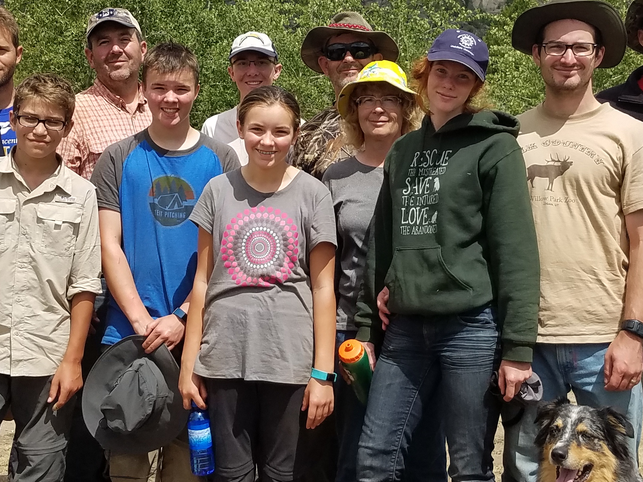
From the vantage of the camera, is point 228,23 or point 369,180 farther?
point 228,23

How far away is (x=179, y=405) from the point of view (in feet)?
14.3

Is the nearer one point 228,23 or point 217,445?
point 217,445

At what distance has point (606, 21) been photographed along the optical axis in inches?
163

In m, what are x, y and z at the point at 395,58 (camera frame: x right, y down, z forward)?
(0.37, -0.91, 5.00)

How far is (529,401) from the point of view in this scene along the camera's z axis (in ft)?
13.2

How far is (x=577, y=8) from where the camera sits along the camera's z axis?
3998mm

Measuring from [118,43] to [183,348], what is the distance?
1.69 m

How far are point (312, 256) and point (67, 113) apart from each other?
1.26m

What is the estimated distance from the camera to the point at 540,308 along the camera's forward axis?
13.3ft

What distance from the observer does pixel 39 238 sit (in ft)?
14.6

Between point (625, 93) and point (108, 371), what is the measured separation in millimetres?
2631

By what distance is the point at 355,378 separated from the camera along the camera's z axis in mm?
4337

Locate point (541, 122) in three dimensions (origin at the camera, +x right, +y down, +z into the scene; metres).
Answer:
(0.92, -0.49, 4.18)

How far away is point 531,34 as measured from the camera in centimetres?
426

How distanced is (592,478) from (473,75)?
1.58 meters

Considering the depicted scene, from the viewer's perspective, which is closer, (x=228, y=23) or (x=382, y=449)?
(x=382, y=449)

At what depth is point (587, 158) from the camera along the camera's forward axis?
398cm

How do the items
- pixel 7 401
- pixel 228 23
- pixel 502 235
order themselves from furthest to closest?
pixel 228 23, pixel 7 401, pixel 502 235

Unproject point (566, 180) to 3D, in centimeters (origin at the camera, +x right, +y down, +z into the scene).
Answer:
(98, -24, 402)

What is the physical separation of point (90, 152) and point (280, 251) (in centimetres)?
143

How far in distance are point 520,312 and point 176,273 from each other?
1544mm

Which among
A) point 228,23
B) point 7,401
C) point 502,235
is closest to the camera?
point 502,235
